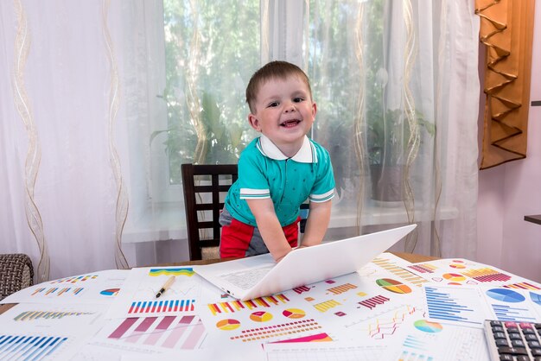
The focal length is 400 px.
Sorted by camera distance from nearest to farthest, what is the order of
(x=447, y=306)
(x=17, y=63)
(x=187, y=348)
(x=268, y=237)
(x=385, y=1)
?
(x=187, y=348) → (x=447, y=306) → (x=268, y=237) → (x=17, y=63) → (x=385, y=1)

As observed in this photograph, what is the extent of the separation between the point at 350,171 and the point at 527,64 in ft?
3.44

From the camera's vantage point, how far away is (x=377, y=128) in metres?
1.91

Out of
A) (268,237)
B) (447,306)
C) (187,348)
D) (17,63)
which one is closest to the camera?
(187,348)

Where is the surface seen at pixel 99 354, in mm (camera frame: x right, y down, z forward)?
(-250, 255, 589)

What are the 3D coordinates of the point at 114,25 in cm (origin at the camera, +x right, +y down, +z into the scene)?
(-60, -60, 156)

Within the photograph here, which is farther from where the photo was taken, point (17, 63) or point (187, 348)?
point (17, 63)

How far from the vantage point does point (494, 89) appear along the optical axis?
202 centimetres

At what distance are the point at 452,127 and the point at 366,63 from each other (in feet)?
1.81

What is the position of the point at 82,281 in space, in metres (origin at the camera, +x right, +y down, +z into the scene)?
(-0.42, 0.23, 0.90)

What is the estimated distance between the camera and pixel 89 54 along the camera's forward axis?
5.10 feet

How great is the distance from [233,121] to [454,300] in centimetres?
120

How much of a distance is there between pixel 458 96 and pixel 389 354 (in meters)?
1.71

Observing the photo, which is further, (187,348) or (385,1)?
(385,1)

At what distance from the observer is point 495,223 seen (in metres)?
2.30

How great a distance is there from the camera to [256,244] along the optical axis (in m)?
1.32

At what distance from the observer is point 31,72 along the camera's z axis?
1.52m

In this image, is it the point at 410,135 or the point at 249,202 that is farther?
the point at 410,135

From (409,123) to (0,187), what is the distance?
1.78m

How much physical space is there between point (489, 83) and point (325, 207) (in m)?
1.36

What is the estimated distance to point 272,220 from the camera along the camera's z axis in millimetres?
1046

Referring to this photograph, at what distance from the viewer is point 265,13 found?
1683 mm

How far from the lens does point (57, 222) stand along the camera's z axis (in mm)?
1616
